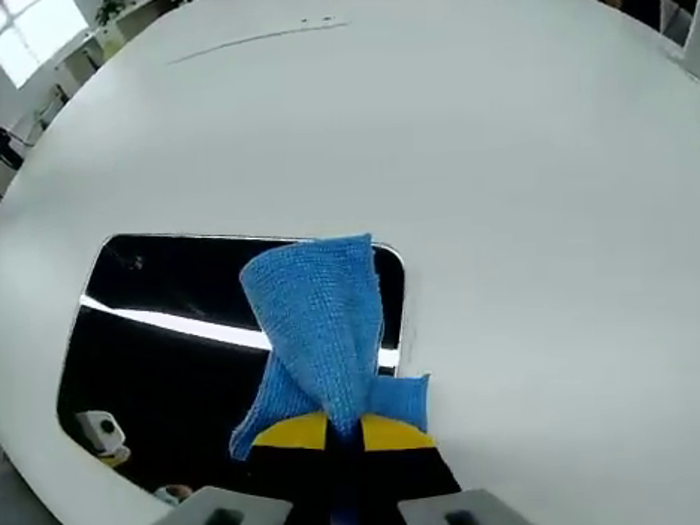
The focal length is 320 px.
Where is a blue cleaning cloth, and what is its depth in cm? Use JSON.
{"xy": [311, 290], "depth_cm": 11.2}
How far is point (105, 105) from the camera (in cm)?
34.7
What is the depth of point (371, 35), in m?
0.271
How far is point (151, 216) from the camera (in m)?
0.209
